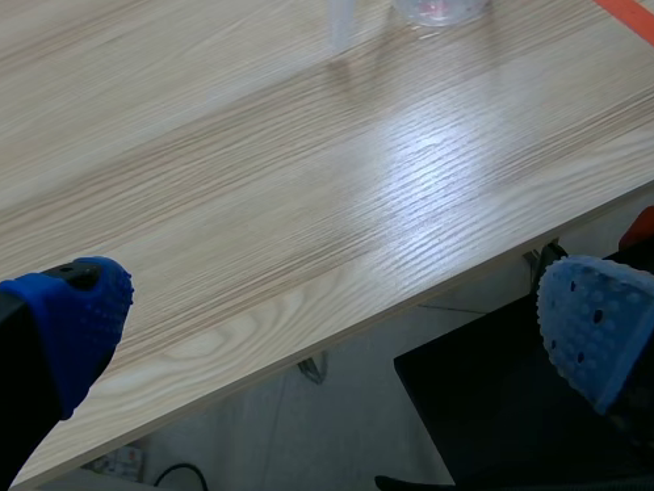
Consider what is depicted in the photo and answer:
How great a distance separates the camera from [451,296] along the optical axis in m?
1.056

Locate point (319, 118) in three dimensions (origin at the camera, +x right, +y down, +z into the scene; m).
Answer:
(-0.006, -0.090, 0.369)

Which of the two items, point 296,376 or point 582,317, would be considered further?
point 296,376

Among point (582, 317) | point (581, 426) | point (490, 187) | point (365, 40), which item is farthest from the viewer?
point (581, 426)

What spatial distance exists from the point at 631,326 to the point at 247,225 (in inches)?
10.50

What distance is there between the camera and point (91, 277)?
0.093m

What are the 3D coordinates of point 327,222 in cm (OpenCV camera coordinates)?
(0.0, -1.4, 32.6)

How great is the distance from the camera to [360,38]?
1.320ft

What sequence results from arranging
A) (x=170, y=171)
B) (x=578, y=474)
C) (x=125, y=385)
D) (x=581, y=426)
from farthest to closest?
1. (x=581, y=426)
2. (x=578, y=474)
3. (x=170, y=171)
4. (x=125, y=385)

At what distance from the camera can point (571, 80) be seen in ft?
1.152

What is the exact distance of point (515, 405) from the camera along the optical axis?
18.88 inches

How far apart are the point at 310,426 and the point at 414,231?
75.1 cm

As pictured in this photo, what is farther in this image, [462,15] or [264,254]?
[462,15]

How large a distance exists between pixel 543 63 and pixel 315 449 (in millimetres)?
792

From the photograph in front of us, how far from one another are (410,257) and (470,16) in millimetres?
202

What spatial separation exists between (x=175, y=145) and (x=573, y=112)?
27.2cm

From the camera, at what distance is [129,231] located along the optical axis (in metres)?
0.346

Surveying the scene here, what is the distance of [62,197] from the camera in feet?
1.213

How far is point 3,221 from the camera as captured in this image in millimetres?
367

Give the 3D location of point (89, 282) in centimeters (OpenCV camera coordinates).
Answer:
(-4.4, 0.7, 9.3)

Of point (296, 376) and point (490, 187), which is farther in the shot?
point (296, 376)

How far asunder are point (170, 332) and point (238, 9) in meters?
0.293

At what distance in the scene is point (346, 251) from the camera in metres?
0.314
